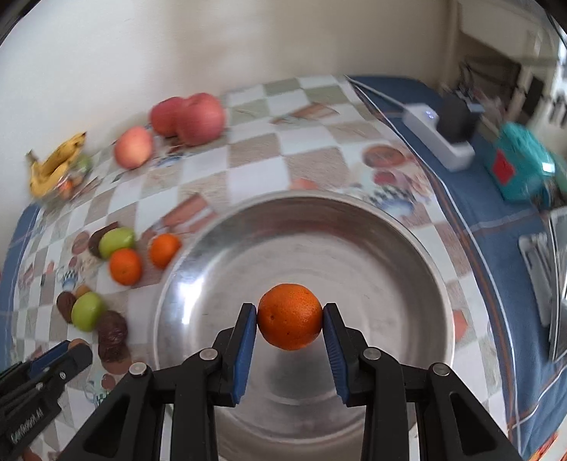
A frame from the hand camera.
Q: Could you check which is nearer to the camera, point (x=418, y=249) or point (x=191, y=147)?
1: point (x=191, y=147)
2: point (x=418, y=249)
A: 2
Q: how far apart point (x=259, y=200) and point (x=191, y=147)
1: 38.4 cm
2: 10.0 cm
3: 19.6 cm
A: 3
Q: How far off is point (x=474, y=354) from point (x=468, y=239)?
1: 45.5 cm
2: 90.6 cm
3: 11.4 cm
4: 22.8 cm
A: 3
